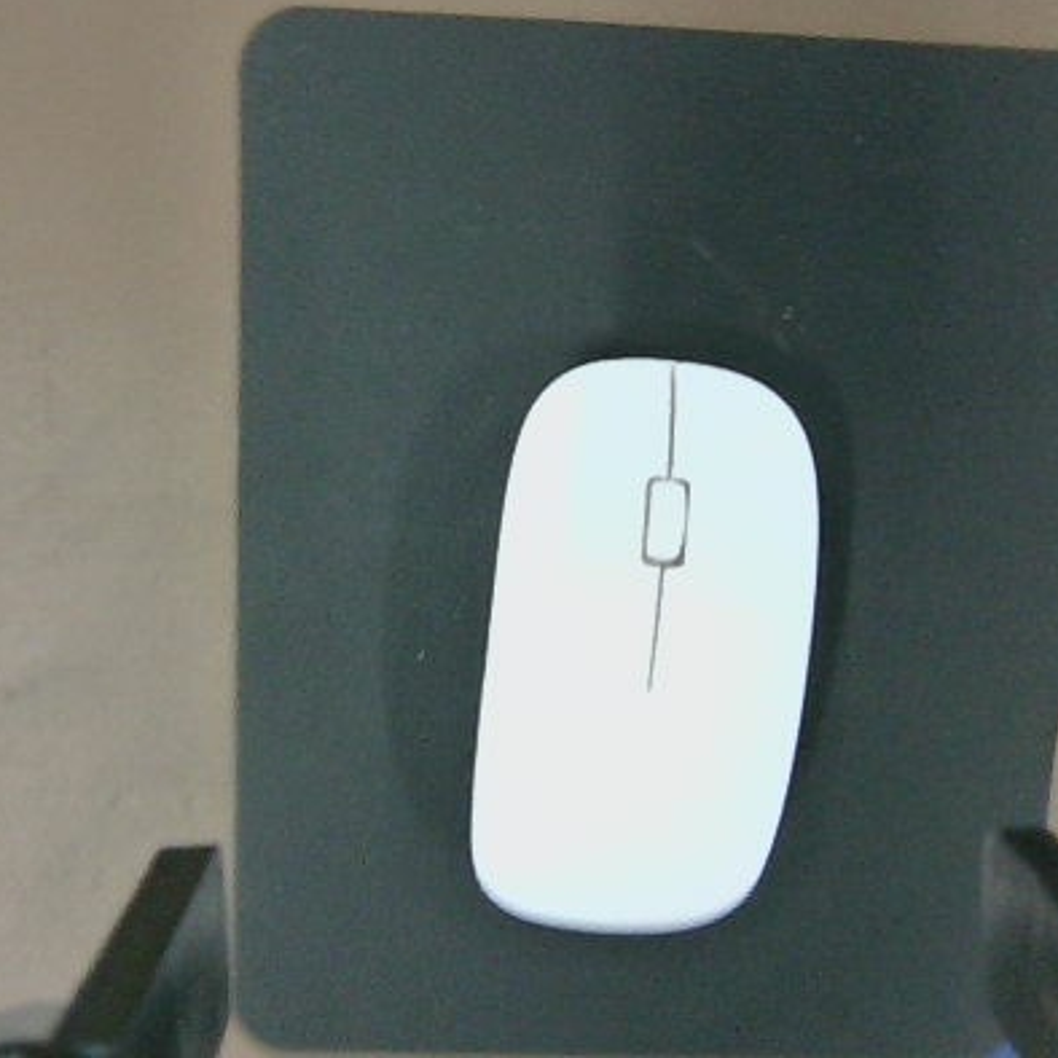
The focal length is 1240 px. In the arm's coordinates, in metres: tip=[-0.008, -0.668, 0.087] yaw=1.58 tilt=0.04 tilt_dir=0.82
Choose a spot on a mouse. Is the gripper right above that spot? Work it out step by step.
Mouse: at (651, 616)
Where the gripper would land: (565, 704)
Error right in the image ≈ 0.015 m
Error up in the image ≈ 0.016 m
Image right, in the arm's axes = (cos(yaw), sin(yaw)) = (cos(1.58), sin(1.58)) = (-0.009, 1.000)
Image up, in the arm's axes = (-sin(yaw), cos(yaw)) = (-1.000, -0.009)
Move = error right × image right + error up × image up = 0.015 × (-0.009, 1.000) + 0.016 × (-1.000, -0.009) = (-0.016, 0.015) m
Goal = tip + move = (-0.008, -0.668) + (-0.016, 0.015) = (-0.024, -0.653) m
Distance to move = √((-0.016)² + 0.015²) = 0.022 m
Lined up (within 0.02 m)? 0.022 ≥ 0.02, so no
